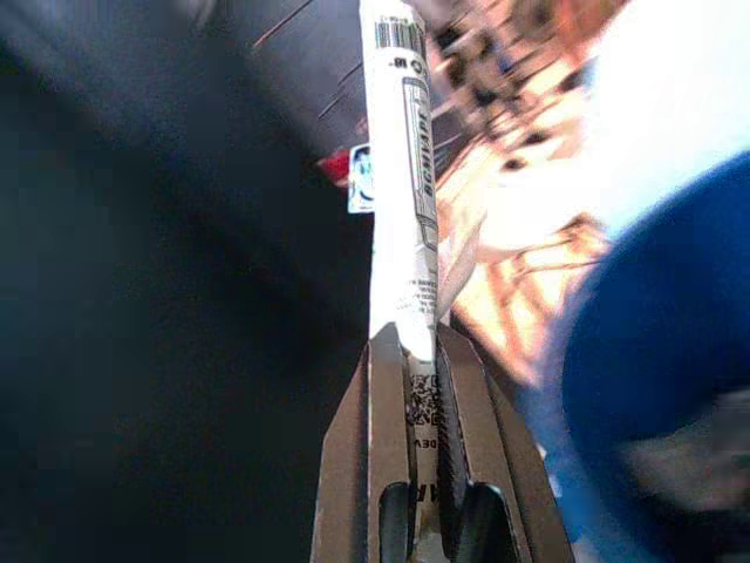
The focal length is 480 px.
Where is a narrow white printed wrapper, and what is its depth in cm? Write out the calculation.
Pixel: (404, 245)
Opposite edges: (371, 282), (435, 280)
Size in the image = √((435 - 371)² + (282 - 280)²) = 64 px
Actual size ≈ 1.5 cm
Depth = focal length × actual size / size in the image = 480 × 1.5 / 64 = 11.2 cm
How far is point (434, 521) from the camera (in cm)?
8.5
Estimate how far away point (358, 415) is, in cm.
7.7
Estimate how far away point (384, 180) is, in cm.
11.7
